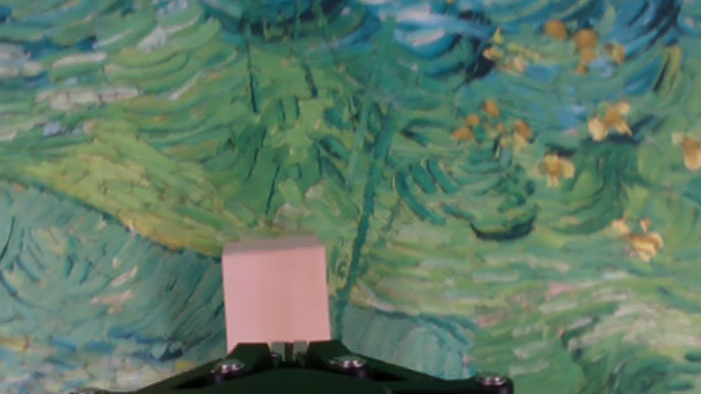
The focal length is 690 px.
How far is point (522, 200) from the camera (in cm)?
46.2
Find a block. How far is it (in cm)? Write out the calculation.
Location: (276, 290)
Opposite edges: (224, 295), (326, 288)
Size in the image = √((326 − 224)² + (295 − 288)²) = 102 px
True size ≈ 5.9 cm
Distance = focal length × true size / size in the image = 690 × 5.9 / 102 = 39.9 cm
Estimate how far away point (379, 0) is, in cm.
45.0
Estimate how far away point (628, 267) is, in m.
0.47
